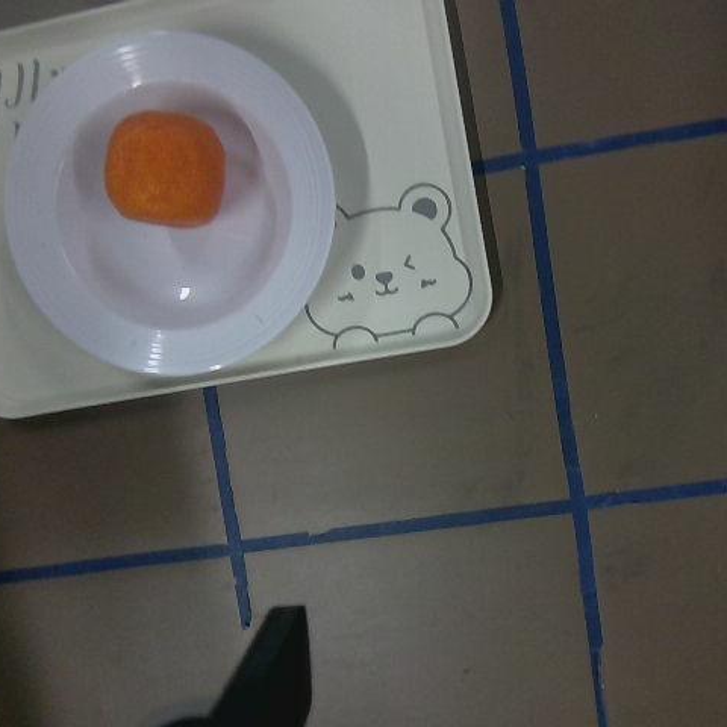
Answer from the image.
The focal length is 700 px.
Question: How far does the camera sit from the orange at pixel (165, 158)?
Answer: Close to 0.429 m.

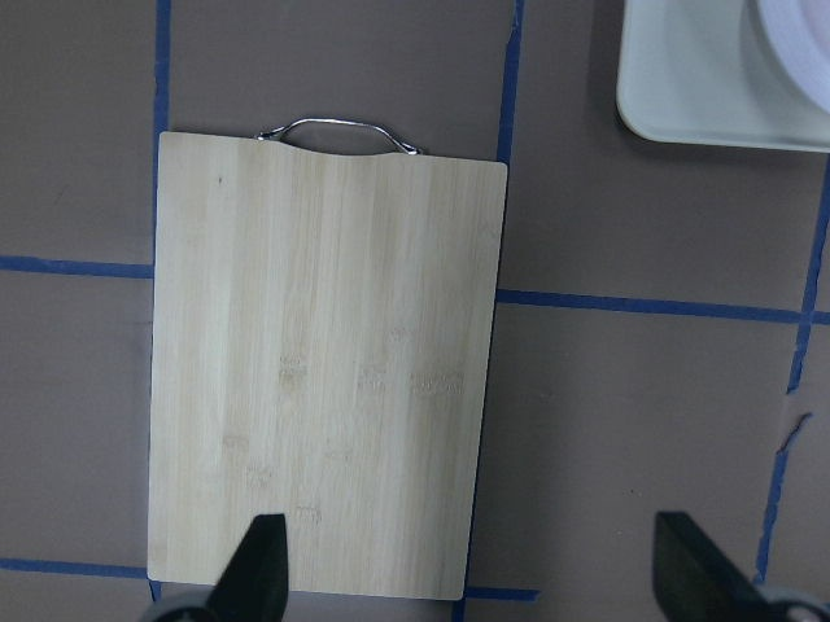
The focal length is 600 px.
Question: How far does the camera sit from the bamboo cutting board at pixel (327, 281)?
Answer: Close to 0.433 m.

